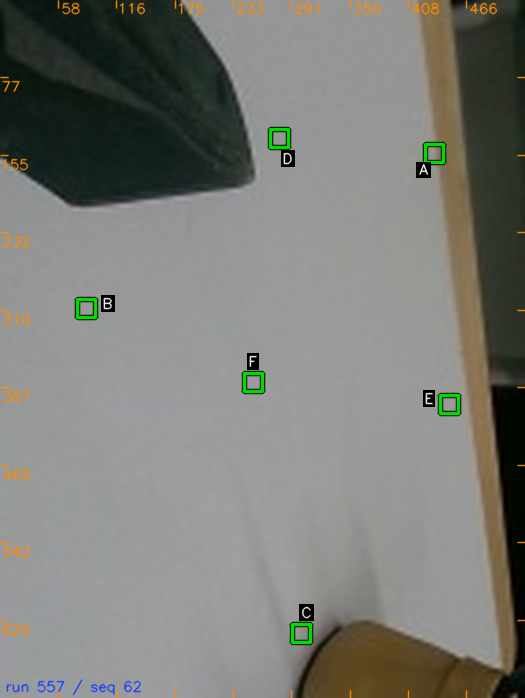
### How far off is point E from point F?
215 millimetres

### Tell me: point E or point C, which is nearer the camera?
Point C

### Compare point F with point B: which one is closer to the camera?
Point B

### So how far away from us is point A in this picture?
436 millimetres

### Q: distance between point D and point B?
117 millimetres

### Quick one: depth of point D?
309 millimetres

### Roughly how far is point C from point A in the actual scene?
252 millimetres

